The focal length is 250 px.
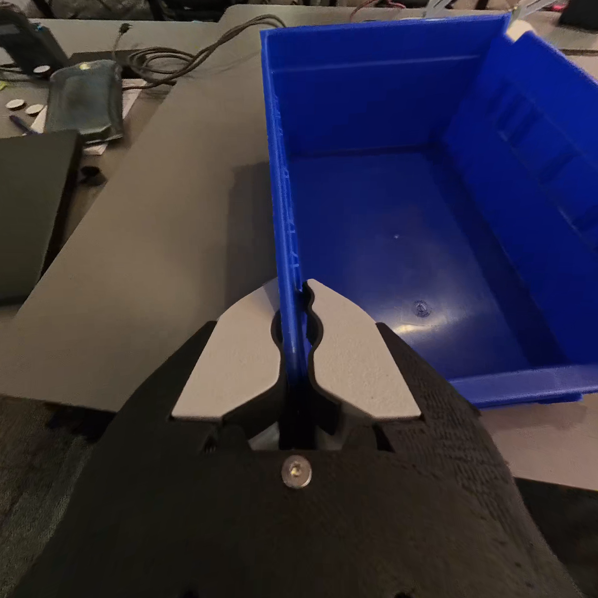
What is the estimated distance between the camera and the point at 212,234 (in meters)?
0.243

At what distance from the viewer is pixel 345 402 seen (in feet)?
0.218

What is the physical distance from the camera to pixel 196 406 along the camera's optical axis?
0.065m

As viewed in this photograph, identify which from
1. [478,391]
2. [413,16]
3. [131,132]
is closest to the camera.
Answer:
[478,391]

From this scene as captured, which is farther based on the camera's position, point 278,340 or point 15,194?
point 15,194

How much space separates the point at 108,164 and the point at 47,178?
0.240 feet

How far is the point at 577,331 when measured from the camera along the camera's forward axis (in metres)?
0.173

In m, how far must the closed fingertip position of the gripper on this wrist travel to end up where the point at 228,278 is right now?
0.099

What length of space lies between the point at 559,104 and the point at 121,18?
3682 mm

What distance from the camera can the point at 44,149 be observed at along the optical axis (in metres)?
0.319

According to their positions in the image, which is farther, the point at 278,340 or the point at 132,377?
the point at 132,377

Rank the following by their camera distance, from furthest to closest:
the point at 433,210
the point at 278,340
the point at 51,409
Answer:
the point at 51,409 → the point at 433,210 → the point at 278,340

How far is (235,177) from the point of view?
279 mm

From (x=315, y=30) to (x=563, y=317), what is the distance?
0.965 ft

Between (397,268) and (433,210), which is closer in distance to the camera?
(397,268)

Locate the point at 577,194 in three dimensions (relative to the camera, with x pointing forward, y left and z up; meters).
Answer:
(0.169, -0.188, 0.071)

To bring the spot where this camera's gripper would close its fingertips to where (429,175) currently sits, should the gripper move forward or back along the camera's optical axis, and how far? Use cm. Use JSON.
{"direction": "forward", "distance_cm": 12.5}

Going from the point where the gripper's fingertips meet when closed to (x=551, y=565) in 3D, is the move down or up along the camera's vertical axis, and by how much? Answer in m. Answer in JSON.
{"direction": "down", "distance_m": 0.054}

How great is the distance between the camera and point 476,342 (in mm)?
189

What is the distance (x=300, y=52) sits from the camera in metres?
0.215

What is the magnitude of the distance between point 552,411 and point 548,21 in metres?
0.693

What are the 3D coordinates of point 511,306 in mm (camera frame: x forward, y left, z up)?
(200, -169, -6)

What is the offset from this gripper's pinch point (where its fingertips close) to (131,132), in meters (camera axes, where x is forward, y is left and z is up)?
(0.232, 0.249, 0.239)

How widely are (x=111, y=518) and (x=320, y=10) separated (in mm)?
750

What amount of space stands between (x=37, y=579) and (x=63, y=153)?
43.7 centimetres

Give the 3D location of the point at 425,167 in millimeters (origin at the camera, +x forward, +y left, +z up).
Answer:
(274, -139, 143)

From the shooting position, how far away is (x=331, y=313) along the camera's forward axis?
0.325ft
